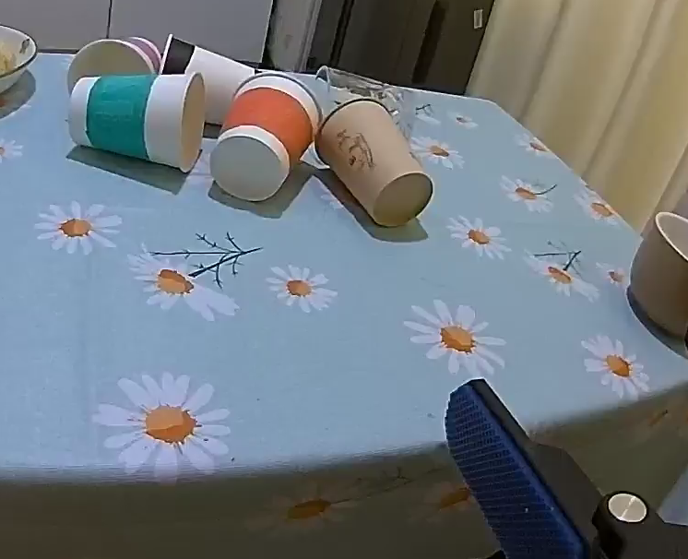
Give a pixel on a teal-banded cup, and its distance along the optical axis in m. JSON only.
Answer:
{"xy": [137, 121], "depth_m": 0.367}

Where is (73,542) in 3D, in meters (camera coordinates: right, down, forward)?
(-0.125, 0.134, 0.237)

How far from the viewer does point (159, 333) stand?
0.285m

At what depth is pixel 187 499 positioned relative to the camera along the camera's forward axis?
23.6 cm

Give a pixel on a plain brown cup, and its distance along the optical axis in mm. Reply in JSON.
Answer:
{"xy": [374, 162], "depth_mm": 407}

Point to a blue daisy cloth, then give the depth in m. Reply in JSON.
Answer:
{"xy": [82, 315], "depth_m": 0.276}

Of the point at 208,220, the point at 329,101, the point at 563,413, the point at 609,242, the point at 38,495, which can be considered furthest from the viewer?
the point at 609,242

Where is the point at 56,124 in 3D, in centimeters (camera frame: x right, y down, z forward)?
(-23.6, -12.9, 41.8)

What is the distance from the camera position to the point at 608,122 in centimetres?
110.6

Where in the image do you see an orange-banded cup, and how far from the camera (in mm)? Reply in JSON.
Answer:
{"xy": [266, 144], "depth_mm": 374}

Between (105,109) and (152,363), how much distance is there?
0.205m

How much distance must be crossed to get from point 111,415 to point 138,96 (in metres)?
0.234

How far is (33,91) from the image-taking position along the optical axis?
45.3cm

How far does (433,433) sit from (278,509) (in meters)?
0.087

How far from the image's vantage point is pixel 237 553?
11.64 inches

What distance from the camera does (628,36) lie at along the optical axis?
101.9 centimetres

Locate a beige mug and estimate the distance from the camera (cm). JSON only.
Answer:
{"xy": [683, 273], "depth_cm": 39.1}

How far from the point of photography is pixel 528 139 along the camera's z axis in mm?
701

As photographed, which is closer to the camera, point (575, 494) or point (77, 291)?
point (575, 494)

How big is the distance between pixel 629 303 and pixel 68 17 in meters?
1.628

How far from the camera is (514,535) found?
0.281 feet
